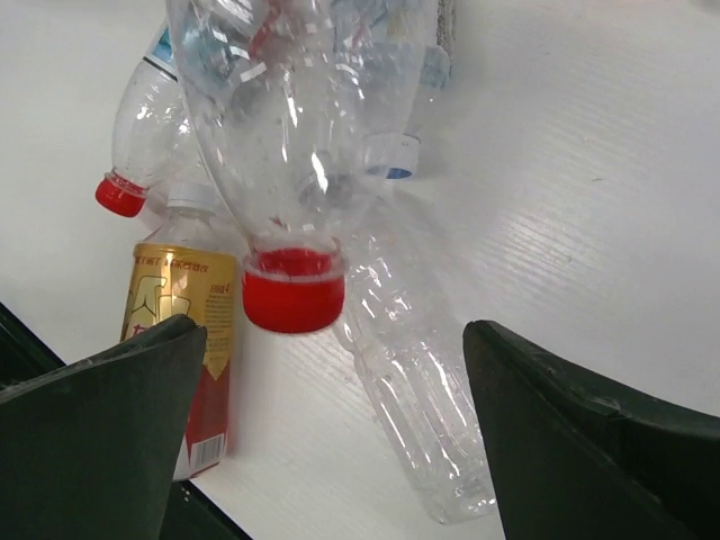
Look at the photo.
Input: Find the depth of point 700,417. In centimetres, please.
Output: Roughly 7.8 centimeters from the viewpoint.
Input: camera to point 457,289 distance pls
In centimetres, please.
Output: Looks like 29.1 centimeters.
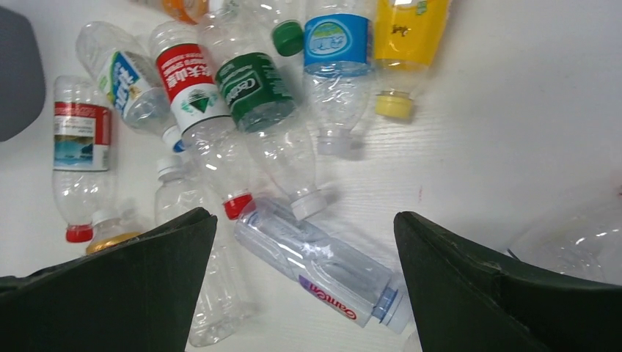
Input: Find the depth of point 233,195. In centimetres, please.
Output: Roughly 33.2 centimeters from the viewpoint.
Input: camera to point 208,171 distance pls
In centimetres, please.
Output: Looks like 33.3 centimeters.
